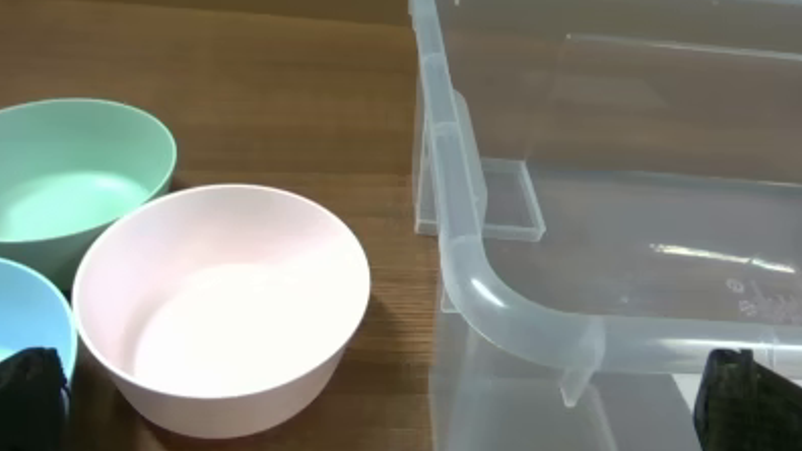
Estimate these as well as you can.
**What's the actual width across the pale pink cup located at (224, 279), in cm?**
11.4 centimetres

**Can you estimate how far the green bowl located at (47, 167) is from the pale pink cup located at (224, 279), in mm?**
134 millimetres

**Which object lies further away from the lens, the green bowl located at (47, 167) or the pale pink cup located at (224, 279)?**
the green bowl

